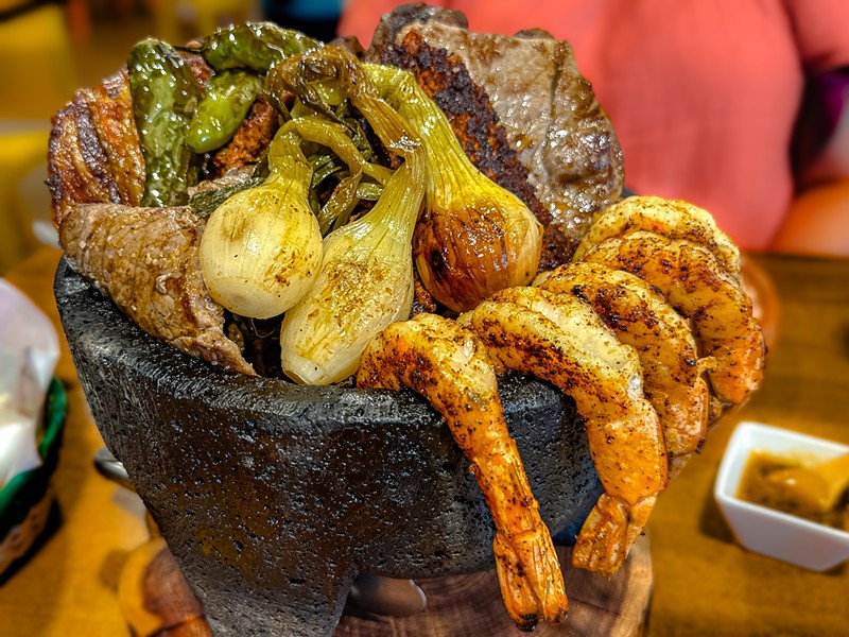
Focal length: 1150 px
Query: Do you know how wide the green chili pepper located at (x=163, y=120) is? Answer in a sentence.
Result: That'd be about 2.0 centimeters.
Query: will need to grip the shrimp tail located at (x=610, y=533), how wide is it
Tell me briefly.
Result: Probably around 1.7 centimeters.
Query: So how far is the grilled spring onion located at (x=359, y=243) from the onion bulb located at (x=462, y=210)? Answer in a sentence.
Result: They're about 3.7 centimeters apart.
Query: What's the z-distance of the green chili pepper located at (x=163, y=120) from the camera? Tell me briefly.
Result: 42.4 centimeters, roughly.
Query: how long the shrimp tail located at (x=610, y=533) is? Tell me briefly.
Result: Around 3.3 centimeters long.
